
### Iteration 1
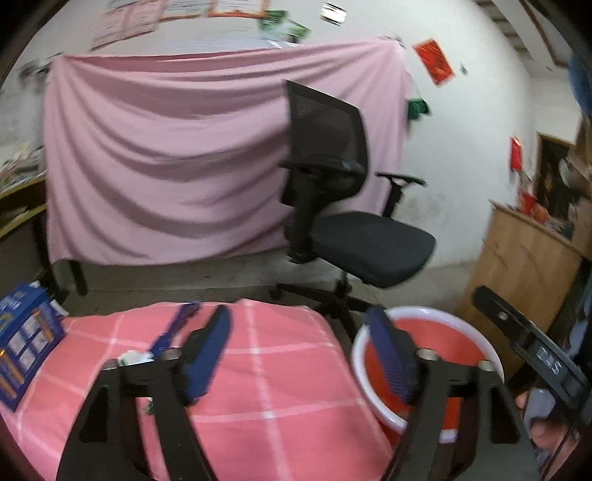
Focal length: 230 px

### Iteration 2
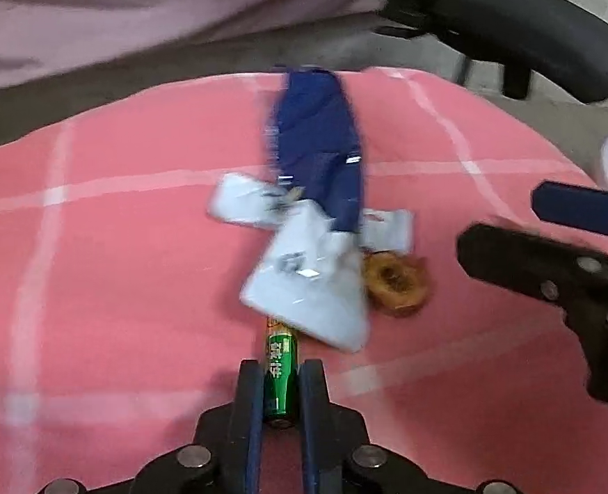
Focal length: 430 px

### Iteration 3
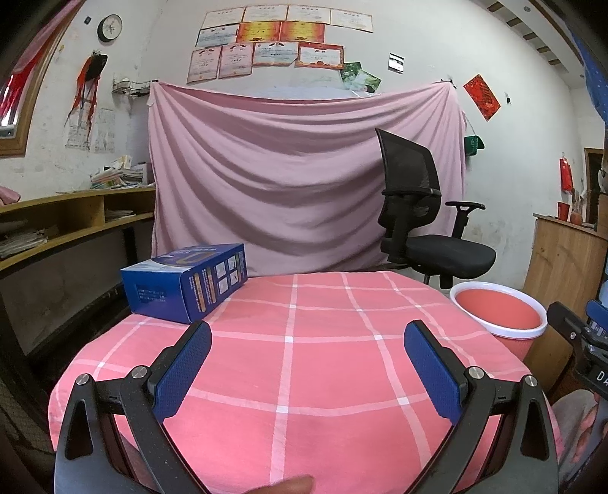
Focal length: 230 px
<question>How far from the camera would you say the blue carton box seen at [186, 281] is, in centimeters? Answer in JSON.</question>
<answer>{"result_cm": 26.4}</answer>
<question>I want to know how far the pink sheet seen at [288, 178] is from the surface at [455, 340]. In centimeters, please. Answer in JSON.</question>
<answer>{"result_cm": 104.9}</answer>
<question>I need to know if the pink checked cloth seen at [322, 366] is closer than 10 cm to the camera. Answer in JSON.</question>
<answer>{"result": false}</answer>
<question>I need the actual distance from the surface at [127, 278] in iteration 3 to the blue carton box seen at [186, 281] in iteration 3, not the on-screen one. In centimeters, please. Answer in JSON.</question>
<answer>{"result_cm": 12.4}</answer>
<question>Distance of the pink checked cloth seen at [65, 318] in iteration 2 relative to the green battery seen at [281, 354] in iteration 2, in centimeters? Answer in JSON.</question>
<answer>{"result_cm": 7.2}</answer>
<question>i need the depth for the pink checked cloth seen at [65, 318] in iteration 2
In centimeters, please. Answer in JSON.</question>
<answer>{"result_cm": 12.3}</answer>
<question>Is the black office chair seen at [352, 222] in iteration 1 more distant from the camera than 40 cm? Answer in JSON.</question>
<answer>{"result": true}</answer>
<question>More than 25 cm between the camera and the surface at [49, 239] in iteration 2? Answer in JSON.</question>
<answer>{"result": false}</answer>
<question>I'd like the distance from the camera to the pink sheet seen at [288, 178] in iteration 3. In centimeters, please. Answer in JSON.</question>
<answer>{"result_cm": 112.5}</answer>
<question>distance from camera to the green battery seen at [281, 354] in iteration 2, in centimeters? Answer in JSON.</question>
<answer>{"result_cm": 12.3}</answer>
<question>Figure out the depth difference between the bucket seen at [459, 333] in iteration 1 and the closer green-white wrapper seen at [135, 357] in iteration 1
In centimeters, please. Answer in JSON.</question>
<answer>{"result_cm": 14.4}</answer>
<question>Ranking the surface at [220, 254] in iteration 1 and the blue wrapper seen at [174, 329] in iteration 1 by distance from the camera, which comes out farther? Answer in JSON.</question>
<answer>{"result": "surface at [220, 254] in iteration 1"}</answer>
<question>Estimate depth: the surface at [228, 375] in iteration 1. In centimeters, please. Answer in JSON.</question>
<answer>{"result_cm": 22.6}</answer>
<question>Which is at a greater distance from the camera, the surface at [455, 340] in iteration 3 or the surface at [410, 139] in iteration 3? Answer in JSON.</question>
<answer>{"result": "surface at [410, 139] in iteration 3"}</answer>
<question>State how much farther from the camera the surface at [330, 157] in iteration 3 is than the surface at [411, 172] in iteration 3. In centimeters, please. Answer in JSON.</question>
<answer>{"result_cm": 15.5}</answer>
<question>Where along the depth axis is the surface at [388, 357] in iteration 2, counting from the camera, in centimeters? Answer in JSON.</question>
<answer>{"result_cm": 13.3}</answer>
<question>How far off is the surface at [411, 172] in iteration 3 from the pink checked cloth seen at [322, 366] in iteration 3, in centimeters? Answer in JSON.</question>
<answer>{"result_cm": 104.2}</answer>
